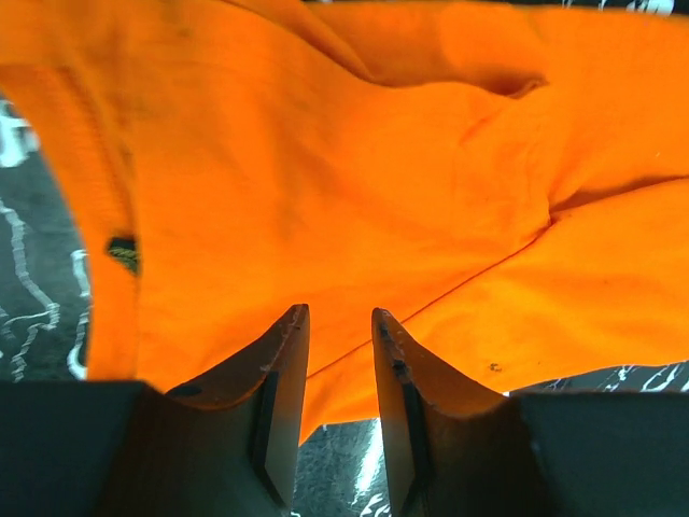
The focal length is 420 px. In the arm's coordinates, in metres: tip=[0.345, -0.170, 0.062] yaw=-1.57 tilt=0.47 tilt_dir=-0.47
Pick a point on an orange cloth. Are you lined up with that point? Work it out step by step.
Orange cloth: pixel (463, 167)
Spot straight below the gripper: (322, 270)
Gap right in the picture ≈ 0.060 m
Gap up in the picture ≈ 0.043 m
Picture right, in the arm's axes = (cos(yaw), sin(yaw)) = (cos(-1.57), sin(-1.57)) = (0.001, -1.000)
Picture up, in the arm's axes = (-sin(yaw), cos(yaw)) = (1.000, 0.001)
Move = gap right * picture right + gap up * picture up = 0.060 * (0.001, -1.000) + 0.043 * (1.000, 0.001) = (0.043, -0.060) m
New position = tip + move = (0.345, -0.170) + (0.043, -0.060) = (0.388, -0.230) m
Distance to move = sqrt(0.043^2 + (-0.060)^2) = 0.074 m
Lined up (within 0.02 m)? 0.074 >= 0.02, so no
